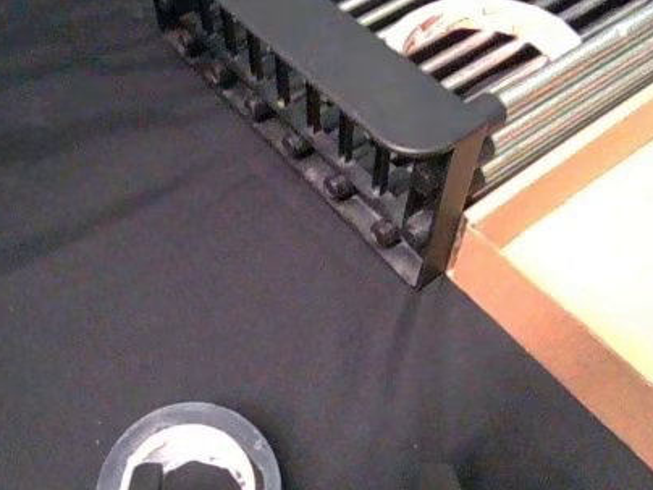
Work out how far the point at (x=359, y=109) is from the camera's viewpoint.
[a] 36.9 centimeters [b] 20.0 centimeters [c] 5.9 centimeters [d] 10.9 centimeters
[b] 20.0 centimeters
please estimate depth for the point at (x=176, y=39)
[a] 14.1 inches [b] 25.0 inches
[a] 14.1 inches
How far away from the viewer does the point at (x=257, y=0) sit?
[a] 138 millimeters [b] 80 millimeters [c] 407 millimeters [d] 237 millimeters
[d] 237 millimeters
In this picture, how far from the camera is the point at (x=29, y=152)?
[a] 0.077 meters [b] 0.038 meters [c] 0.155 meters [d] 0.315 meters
[d] 0.315 meters
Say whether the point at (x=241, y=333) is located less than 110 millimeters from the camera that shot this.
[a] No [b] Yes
[a] No
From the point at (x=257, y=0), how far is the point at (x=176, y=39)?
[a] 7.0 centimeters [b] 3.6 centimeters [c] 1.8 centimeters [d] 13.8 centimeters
[d] 13.8 centimeters
